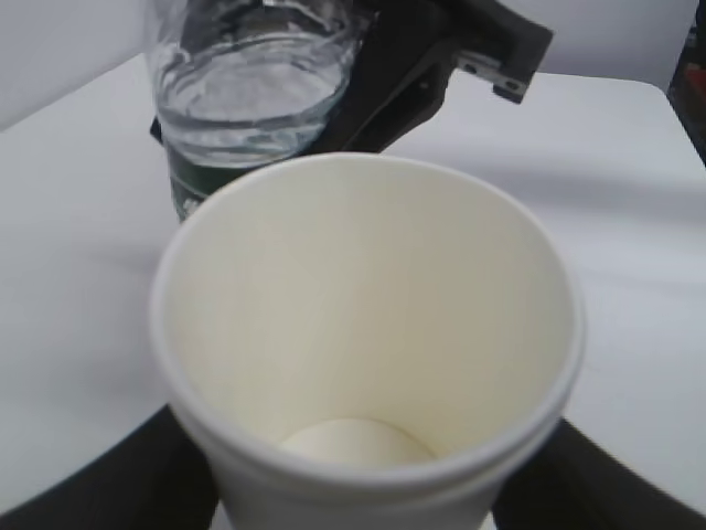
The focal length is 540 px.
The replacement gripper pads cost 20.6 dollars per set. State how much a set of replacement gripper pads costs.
20.6 dollars
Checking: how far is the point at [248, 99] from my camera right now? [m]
Approximately 0.165 m
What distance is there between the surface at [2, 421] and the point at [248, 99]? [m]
Approximately 0.197 m
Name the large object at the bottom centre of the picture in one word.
Cup
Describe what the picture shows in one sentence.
A white cup is held close to the camera above a pale surface, with a black gripper holding a clear container with a green band behind it.
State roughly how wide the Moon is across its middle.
The Moon is about 3,474 kilometres across.
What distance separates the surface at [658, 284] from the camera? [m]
Approximately 0.330 m
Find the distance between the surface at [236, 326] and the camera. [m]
Approximately 0.111 m
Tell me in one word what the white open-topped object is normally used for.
Drinking
